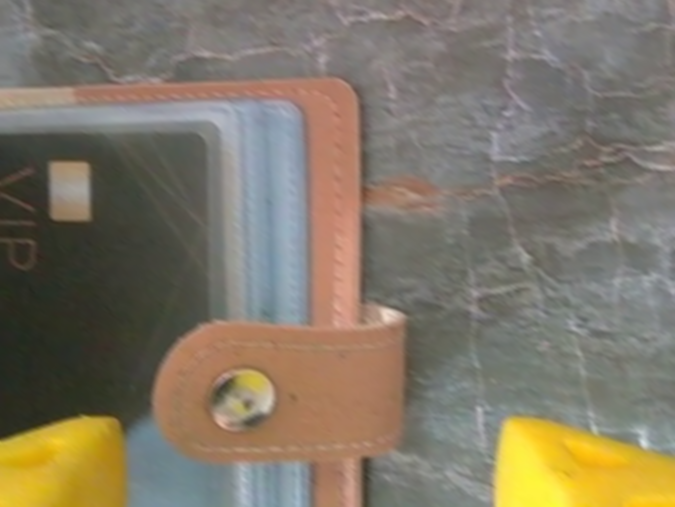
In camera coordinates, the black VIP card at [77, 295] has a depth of 142 mm.
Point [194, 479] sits 146 mm from the camera.
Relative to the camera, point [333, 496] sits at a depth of 146 mm.
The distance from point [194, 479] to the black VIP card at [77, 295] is 40 mm.
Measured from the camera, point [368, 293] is 143 mm away.
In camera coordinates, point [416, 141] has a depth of 135 mm.
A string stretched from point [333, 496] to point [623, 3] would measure 101 mm.
